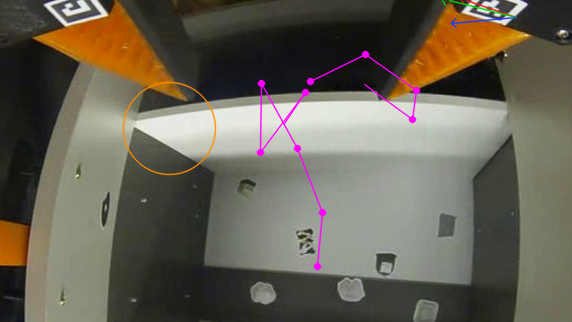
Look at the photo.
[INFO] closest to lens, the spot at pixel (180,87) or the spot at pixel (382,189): The spot at pixel (180,87)
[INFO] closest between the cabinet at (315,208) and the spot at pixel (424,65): The spot at pixel (424,65)
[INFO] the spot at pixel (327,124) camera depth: 16.8 inches
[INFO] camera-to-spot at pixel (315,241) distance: 23.5 inches
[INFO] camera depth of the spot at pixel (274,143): 20.2 inches
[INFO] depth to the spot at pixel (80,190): 13.0 inches
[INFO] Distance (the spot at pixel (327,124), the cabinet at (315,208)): 9.5 inches
